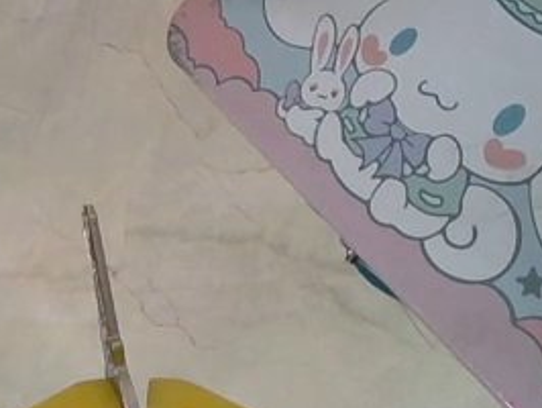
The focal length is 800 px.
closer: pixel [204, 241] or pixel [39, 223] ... Pixel [204, 241]
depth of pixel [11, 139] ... 0.39 m
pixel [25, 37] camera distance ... 0.41 m
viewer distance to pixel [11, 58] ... 0.41 m
